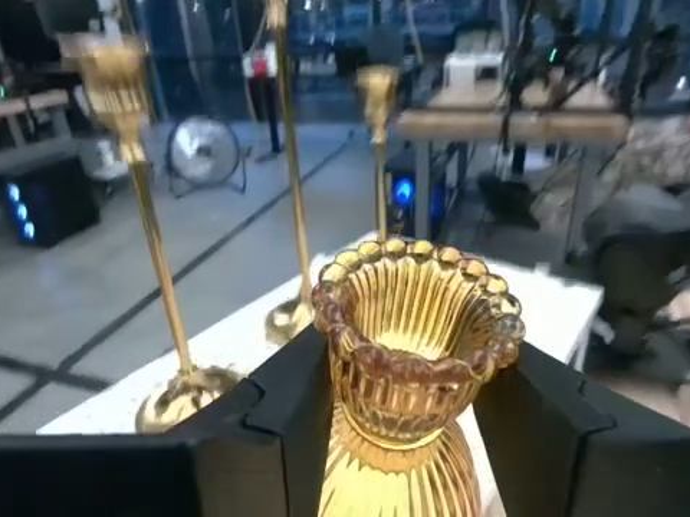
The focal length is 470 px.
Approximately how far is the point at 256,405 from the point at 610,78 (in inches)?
89.60

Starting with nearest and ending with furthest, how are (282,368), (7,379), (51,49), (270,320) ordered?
(282,368)
(270,320)
(7,379)
(51,49)

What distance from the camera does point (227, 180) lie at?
3.811 metres

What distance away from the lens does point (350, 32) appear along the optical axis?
167.18 inches

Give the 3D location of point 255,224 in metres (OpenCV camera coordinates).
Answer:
(-0.602, -0.226, 3.151)

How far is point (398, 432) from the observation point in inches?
3.61

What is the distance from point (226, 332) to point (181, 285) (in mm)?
2280

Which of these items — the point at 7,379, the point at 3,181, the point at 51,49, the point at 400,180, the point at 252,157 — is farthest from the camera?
the point at 252,157

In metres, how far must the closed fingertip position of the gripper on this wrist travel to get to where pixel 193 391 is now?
0.196

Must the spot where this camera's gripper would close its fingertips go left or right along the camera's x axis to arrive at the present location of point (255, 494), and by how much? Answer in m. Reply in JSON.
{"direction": "left", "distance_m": 0.023}

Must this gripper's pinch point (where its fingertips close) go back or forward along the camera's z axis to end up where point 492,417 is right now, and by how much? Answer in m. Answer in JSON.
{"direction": "back", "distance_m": 0.022}

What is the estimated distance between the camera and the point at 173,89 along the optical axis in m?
4.847

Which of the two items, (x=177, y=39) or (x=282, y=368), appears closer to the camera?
(x=282, y=368)

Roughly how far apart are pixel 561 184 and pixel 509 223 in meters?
0.327

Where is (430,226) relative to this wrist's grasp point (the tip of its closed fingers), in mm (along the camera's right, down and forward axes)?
(341, -153, 1808)

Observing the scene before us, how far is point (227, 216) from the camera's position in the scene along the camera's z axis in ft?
10.875

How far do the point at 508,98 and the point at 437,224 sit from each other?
863 millimetres

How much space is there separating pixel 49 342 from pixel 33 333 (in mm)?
136

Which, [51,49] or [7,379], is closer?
[7,379]

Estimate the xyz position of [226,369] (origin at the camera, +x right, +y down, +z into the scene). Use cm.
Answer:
(-7.3, 6.9, 28.9)

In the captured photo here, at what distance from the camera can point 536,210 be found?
2.039m

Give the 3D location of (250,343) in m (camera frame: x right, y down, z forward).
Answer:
(-0.066, 0.060, 0.326)

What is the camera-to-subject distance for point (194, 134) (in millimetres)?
3654

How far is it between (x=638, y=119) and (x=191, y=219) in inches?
107.90

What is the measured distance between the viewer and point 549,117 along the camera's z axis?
1564 mm

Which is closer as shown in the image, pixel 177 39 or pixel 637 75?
pixel 637 75

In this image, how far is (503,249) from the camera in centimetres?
217.5
